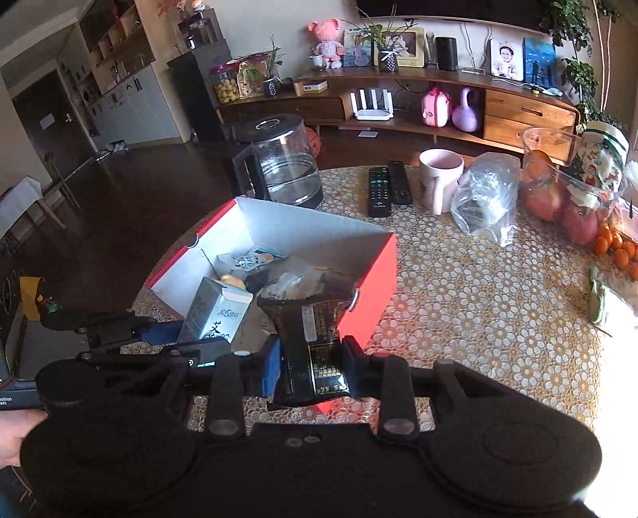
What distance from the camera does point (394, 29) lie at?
1.289 metres

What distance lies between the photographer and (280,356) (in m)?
0.124

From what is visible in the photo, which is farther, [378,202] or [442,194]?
[378,202]

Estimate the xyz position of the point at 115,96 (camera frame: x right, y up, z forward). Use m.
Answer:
(-2.486, 2.218, 2.628)

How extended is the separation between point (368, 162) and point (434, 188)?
49.77 inches

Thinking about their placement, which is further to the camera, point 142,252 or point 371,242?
point 142,252

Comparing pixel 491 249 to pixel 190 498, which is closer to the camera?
pixel 190 498

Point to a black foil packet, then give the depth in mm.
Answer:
[315,339], 127 mm

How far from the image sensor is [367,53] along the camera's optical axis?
1491 millimetres

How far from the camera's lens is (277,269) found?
49.0cm

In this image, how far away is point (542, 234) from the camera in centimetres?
41.8

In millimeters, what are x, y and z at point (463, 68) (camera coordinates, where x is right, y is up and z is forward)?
(888, 1207, 1287)

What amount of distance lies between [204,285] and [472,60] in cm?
190.5

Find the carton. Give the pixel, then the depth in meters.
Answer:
[217,315], 0.211 meters

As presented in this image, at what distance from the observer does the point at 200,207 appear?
176.7 cm

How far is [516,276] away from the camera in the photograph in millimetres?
380

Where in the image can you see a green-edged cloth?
(606,303)

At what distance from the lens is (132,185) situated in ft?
7.893

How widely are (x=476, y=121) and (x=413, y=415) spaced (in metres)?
1.700

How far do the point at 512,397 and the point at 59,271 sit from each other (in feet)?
9.026
